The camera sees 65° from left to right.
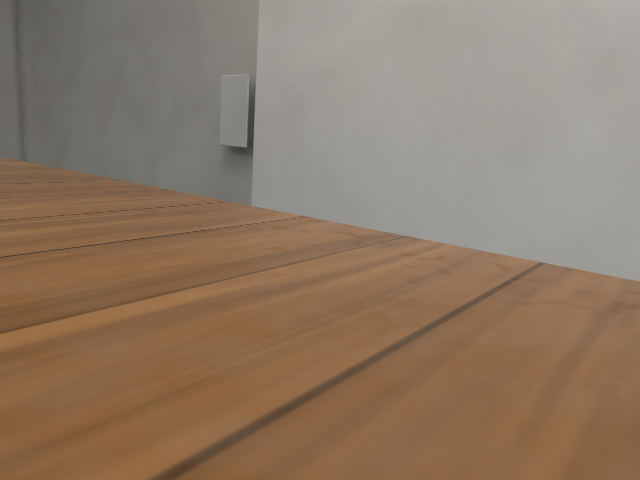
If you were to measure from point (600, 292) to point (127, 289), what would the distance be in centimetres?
33.3

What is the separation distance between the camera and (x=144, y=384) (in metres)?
0.20

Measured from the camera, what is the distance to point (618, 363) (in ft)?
0.82

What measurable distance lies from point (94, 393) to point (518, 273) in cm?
33.6

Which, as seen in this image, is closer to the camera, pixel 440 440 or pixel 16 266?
pixel 440 440

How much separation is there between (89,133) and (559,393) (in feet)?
10.11

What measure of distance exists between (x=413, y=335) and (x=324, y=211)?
0.87 m

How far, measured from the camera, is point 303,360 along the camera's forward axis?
0.750 ft

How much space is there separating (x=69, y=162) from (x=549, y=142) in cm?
293.9

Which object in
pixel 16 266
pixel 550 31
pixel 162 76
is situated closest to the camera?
pixel 16 266

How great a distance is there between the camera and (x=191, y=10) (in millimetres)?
2211

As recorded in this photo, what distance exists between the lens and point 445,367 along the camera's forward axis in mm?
231

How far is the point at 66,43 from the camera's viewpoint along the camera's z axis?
290.4 centimetres

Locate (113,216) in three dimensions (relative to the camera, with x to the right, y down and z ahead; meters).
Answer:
(-0.222, -0.025, 0.542)

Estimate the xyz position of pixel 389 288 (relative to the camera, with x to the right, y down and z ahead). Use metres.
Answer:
(0.048, 0.034, 0.348)

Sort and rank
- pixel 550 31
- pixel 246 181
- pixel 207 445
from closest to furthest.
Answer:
1. pixel 207 445
2. pixel 550 31
3. pixel 246 181

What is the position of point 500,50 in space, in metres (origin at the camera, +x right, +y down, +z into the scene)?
(0.306, -0.321, 0.854)

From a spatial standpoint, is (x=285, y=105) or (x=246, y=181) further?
(x=246, y=181)

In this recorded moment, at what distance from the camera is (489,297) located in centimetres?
34.3

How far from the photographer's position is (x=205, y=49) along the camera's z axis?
218.5 centimetres

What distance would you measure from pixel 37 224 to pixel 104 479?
15.73 inches

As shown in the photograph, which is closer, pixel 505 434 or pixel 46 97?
pixel 505 434

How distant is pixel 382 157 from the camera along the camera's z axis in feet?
3.35
